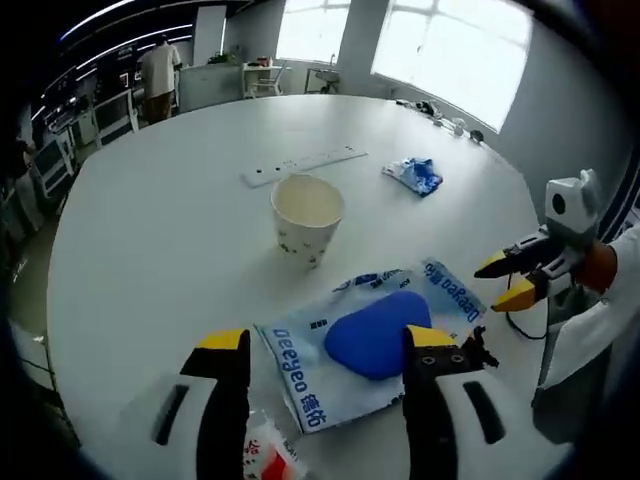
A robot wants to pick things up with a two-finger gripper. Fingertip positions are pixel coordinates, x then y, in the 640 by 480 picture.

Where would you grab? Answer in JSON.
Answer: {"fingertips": [[261, 215], [349, 227]]}

